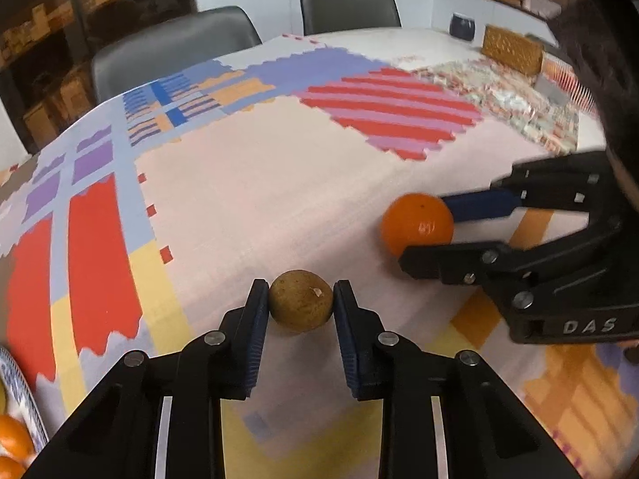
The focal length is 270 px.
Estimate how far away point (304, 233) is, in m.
0.168
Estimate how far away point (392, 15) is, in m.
0.696
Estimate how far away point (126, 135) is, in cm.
27.6
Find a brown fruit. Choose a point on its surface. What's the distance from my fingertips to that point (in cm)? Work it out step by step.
Where the fingertips would meet: pixel (300, 290), depth ≈ 13.1 cm
Brown fruit: pixel (301, 307), depth ≈ 10.9 cm
Ahead = object depth - fingertip depth = 10.9 - 13.1 = -2.2 cm
Right of the fingertips ≈ 0.0 cm
Down from the fingertips ≈ 0.2 cm
Straight-line distance = √(ahead² + right² + down²) = √((-2.2)² + 0.0² + 0.2²) = 2.2 cm
